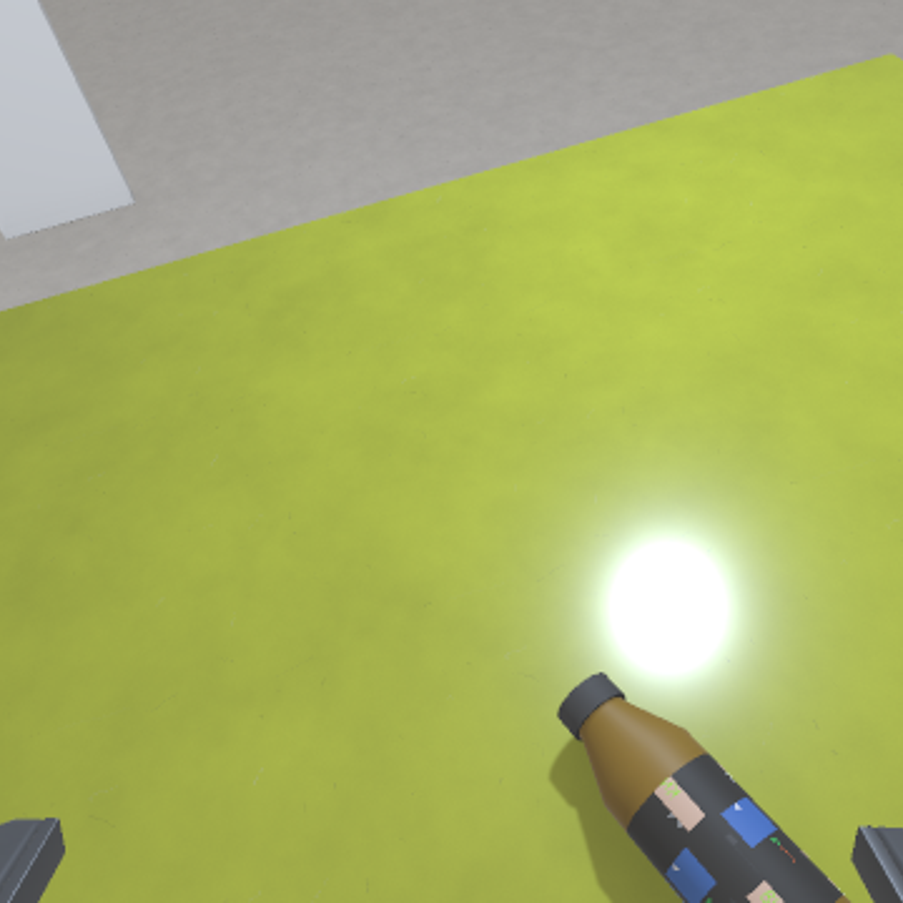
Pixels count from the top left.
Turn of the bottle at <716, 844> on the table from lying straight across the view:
55°
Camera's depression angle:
49°
